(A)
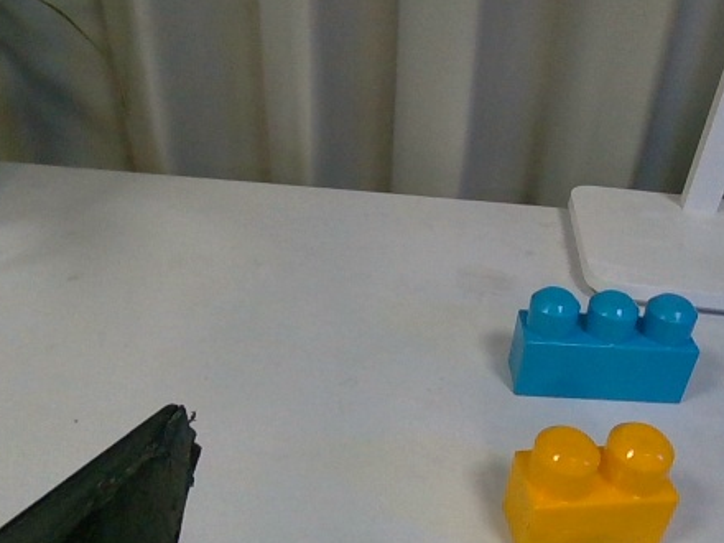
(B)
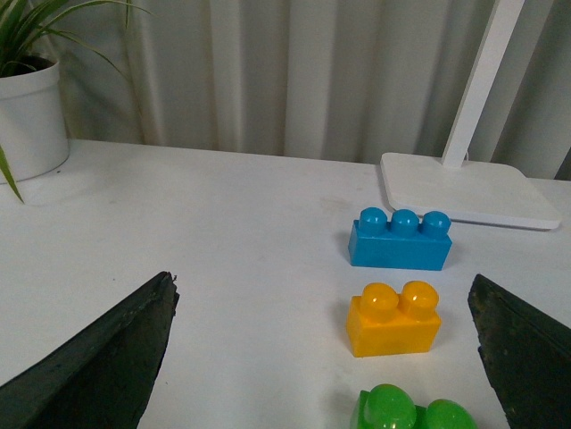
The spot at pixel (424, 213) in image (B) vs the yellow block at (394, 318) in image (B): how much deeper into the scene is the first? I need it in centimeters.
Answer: 18.7
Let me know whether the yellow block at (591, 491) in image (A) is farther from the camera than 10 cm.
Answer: Yes
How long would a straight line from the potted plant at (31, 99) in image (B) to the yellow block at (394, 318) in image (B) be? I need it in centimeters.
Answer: 48.2
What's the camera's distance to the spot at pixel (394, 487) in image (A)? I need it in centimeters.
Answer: 31.0
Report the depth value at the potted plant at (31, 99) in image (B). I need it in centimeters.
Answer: 43.4
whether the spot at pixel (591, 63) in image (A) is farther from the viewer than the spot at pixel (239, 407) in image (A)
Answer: Yes
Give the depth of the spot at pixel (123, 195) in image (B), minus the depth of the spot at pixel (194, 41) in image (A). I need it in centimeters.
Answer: -14.0
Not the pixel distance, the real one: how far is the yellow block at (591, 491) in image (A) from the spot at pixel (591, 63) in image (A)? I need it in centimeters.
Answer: 43.1
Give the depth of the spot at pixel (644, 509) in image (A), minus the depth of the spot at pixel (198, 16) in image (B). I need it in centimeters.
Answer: -28.5
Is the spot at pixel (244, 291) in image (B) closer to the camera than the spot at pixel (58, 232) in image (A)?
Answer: Yes
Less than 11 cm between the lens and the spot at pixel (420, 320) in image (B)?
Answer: No
